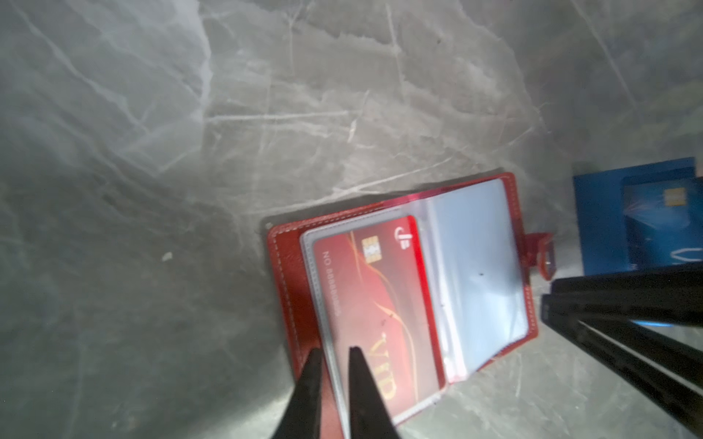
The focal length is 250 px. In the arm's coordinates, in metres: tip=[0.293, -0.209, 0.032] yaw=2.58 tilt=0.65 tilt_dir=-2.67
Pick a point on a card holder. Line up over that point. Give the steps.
Card holder: pixel (289, 273)
Where the gripper would land: (324, 346)
Error right in the image ≈ -0.015 m
Error up in the image ≈ 0.031 m
Image right, in the arm's axes = (cos(yaw), sin(yaw)) = (cos(2.58), sin(2.58)) = (-0.846, 0.533)
Image up, in the arm's axes = (-sin(yaw), cos(yaw)) = (-0.533, -0.846)
Move = error right × image right + error up × image up = -0.015 × (-0.846, 0.533) + 0.031 × (-0.533, -0.846) = (-0.004, -0.034) m
Target = tip + move = (0.293, -0.209) + (-0.004, -0.034) = (0.289, -0.243) m
Length of the move = √((-0.004)² + (-0.034)²) = 0.034 m
Lined up to begin with (within 0.02 m)? 0.034 ≥ 0.02, so no
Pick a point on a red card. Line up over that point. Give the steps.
Red card: pixel (372, 303)
Where the gripper would land: (324, 346)
Error right in the image ≈ 0.024 m
Error up in the image ≈ 0.016 m
Image right, in the arm's axes = (cos(yaw), sin(yaw)) = (cos(2.58), sin(2.58)) = (-0.846, 0.533)
Image up, in the arm's axes = (-sin(yaw), cos(yaw)) = (-0.533, -0.846)
Move = error right × image right + error up × image up = 0.024 × (-0.846, 0.533) + 0.016 × (-0.533, -0.846) = (-0.029, -0.001) m
Target = tip + move = (0.293, -0.209) + (-0.029, -0.001) = (0.264, -0.210) m
Length of the move = √((-0.029)² + (-0.001)²) = 0.029 m
Lined up to begin with (within 0.02 m)? 0.029 ≥ 0.02, so no
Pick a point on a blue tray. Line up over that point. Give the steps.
Blue tray: pixel (597, 227)
Where the gripper would land: (324, 346)
Error right in the image ≈ 0.214 m
Error up in the image ≈ 0.053 m
Image right, in the arm's axes = (cos(yaw), sin(yaw)) = (cos(2.58), sin(2.58)) = (-0.846, 0.533)
Image up, in the arm's axes = (-sin(yaw), cos(yaw)) = (-0.533, -0.846)
Move = error right × image right + error up × image up = 0.214 × (-0.846, 0.533) + 0.053 × (-0.533, -0.846) = (-0.209, 0.069) m
Target = tip + move = (0.293, -0.209) + (-0.209, 0.069) = (0.084, -0.140) m
Length of the move = √((-0.209)² + 0.069²) = 0.220 m
Lined up to begin with (within 0.02 m)? 0.220 ≥ 0.02, so no
